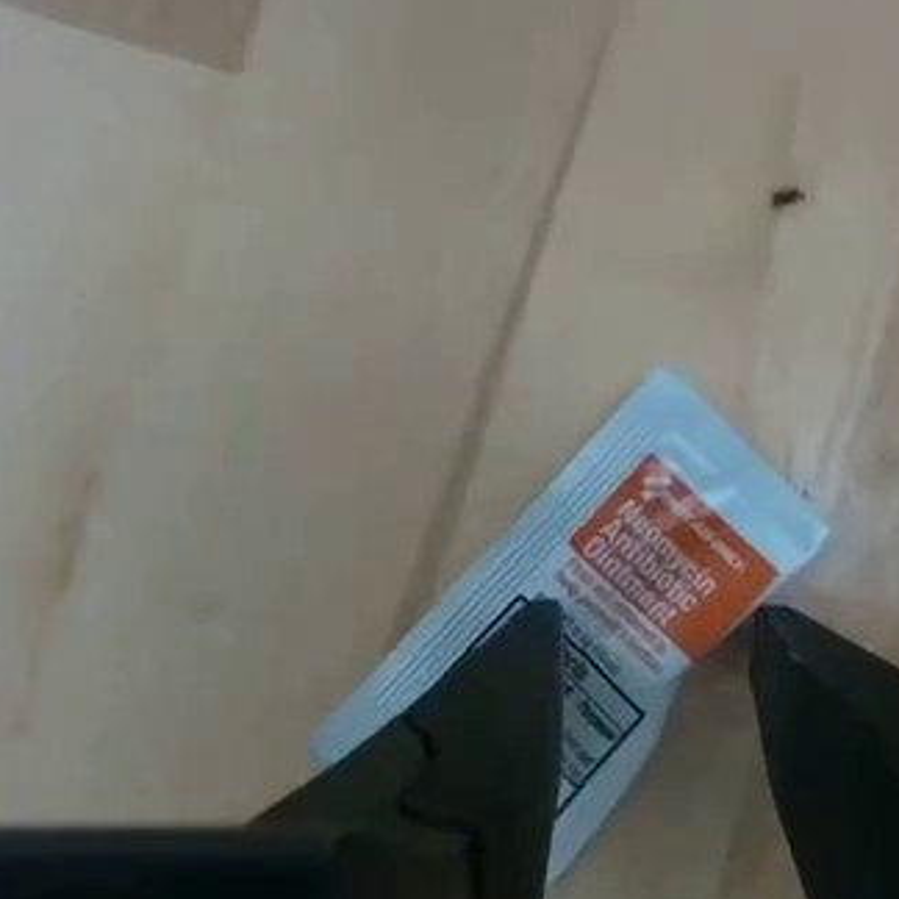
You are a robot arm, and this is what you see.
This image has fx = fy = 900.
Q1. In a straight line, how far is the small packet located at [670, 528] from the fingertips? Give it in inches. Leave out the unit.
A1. 0.8

